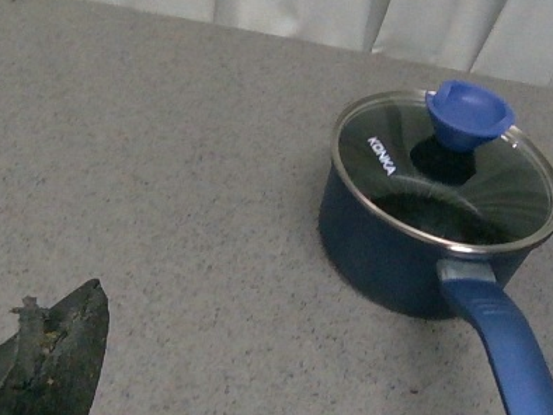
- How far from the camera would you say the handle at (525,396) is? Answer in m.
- 0.255 m.
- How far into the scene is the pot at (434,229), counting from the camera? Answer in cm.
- 34.5 cm.
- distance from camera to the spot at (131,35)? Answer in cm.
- 63.2 cm.
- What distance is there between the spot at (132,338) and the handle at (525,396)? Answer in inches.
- 9.1 in.
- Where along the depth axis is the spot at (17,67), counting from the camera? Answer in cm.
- 56.0 cm.
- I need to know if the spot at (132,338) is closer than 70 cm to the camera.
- Yes.
